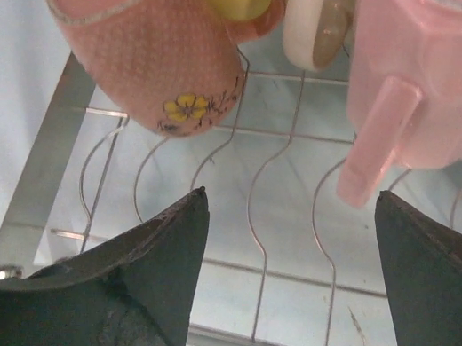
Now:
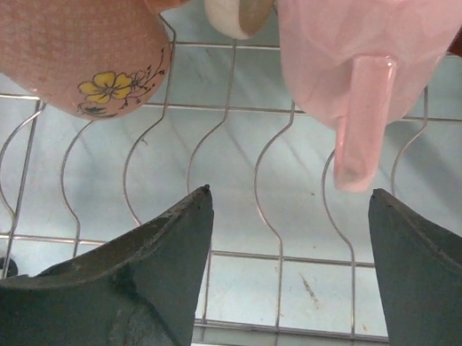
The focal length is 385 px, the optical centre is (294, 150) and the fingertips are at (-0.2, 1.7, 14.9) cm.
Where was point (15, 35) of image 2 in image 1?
[121, 55]
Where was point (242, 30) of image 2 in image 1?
[314, 63]
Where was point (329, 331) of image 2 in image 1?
out of view
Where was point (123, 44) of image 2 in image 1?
[206, 70]
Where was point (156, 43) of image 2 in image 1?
[233, 72]
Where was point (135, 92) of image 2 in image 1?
[209, 114]
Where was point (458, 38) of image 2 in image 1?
out of view
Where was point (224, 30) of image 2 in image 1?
[297, 62]
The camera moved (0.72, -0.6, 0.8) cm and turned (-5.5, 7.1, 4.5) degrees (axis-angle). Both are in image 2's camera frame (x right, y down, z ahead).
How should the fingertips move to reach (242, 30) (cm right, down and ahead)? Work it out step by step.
Same point in image 1: (314, 63)
Lens distortion: small
With the camera's turn undone = (314, 63) rotated by (5.5, -7.1, -4.5) degrees = (258, 23)
Parallax in x = 258 - 242 = 16 px
Pixels from centre = 258 - 294 = -36 px
Depth = (focal length × move right - pixels from centre × move ahead) / parallax = (385 × 0.72 - (-36) × 0.8) / 16 = (277.2 - (-28.8)) / 16 = 306 / 16 = 19.1 cm
Right of the camera = (x - centre x) × depth / focal length = (242 - 294) × 19.1 / 385 = -2.6 cm
Down from the camera = (y - centre y) × depth / focal length = (30 - 150) × 19.1 / 385 = -6.0 cm
From the fingertips = (right, down, depth) - fingertips = (-2.6, -6.0, 19.1) - (-0.2, 1.7, 14.9) = (-2.4, -7.7, 4.2) cm
Would the fingertips close on that exact spot? no
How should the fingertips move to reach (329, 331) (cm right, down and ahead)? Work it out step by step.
Same point in image 1: out of view, so can't triangulate
Depth by eye ≈ 23.5 cm
Right of the camera ≈ 2.1 cm
Down from the camera ≈ 11.2 cm
From the fingertips = (right, down, depth) - fingertips = (2.1, 11.2, 23.5) - (-0.2, 1.7, 14.9) = (2.3, 9.5, 8.6) cm
Would the fingertips close on that exact spot? no
